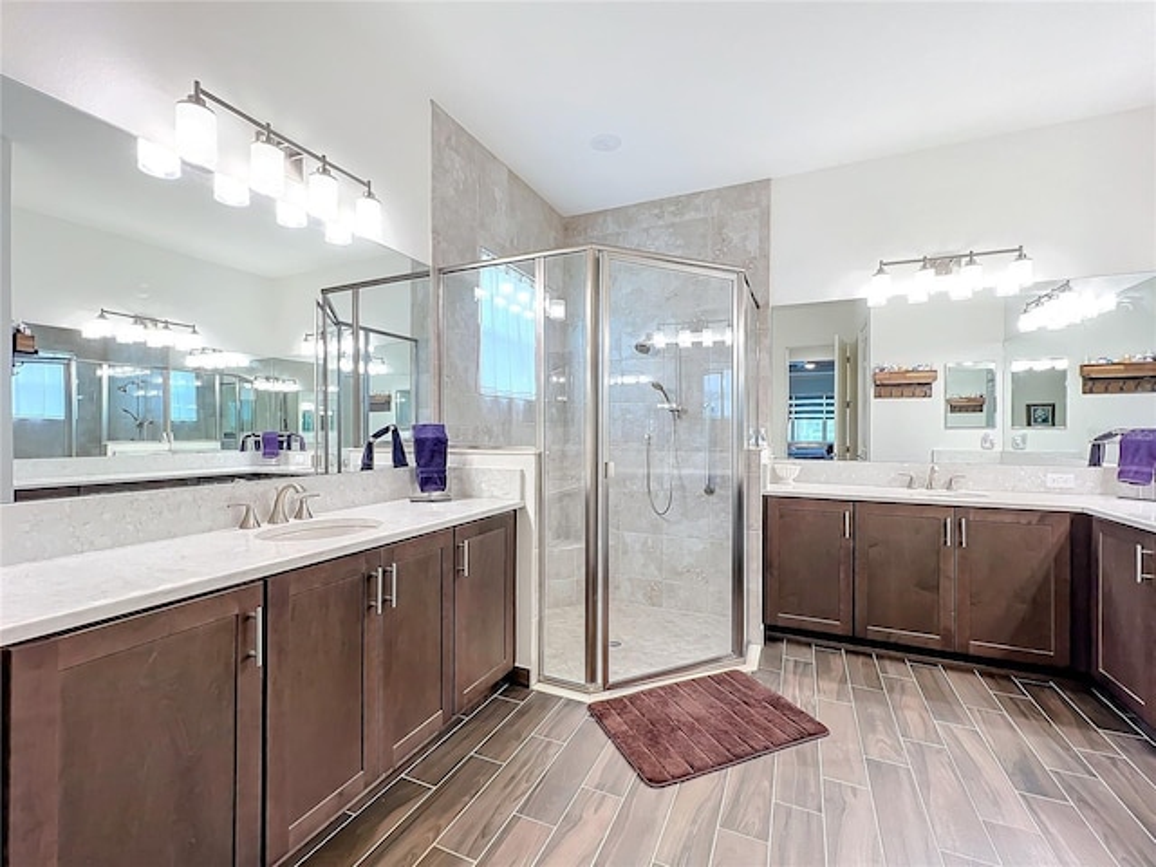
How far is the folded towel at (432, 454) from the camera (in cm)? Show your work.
Endpoints: (430, 423), (430, 493)
Physical size ~ 32.9 cm
Size in pixels = 493 - 423 = 70 px
Focal length ~ 540 px
Distance from the camera = focal length * physical size / size in pixels = 540 * 32.9 / 70 = 253.8 cm
